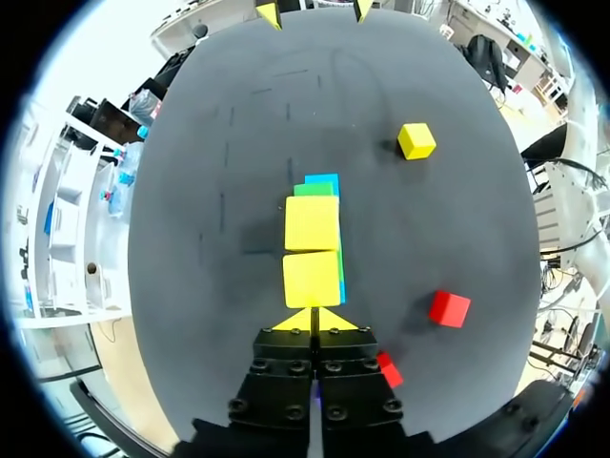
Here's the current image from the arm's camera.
Does the top yellow cube at (312, 215) measure less than 2 cm from side to side?
No.

Range to the top yellow cube at (312, 215)? (Unit: centimetres)
11.3

